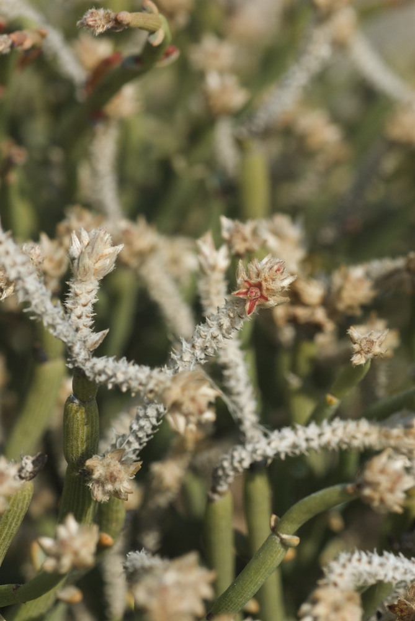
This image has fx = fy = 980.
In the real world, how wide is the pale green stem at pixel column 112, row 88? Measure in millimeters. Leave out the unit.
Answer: 3
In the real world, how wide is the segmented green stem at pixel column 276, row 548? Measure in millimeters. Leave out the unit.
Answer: 3
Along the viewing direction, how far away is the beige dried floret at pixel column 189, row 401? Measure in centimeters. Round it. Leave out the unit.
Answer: 11
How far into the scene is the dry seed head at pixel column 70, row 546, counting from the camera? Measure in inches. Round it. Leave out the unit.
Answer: 4
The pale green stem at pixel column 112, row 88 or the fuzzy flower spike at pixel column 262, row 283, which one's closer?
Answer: fuzzy flower spike
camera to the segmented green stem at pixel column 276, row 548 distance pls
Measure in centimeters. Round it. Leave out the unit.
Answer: 12
